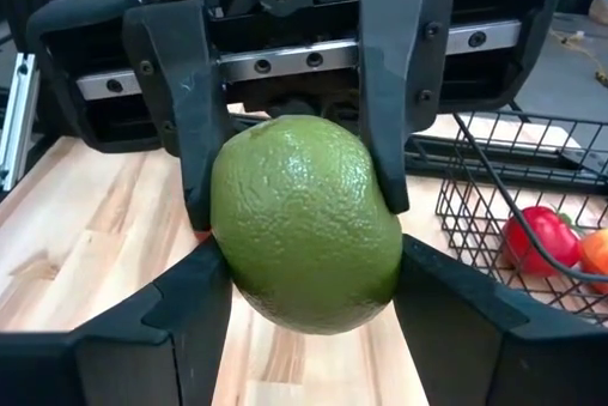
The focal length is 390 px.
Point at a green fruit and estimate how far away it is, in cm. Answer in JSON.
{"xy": [306, 230], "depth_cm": 7.9}
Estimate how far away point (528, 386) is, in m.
0.055
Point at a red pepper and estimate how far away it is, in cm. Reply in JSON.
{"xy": [549, 224], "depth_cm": 36.4}
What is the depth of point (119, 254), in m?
0.364
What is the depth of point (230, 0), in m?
0.145
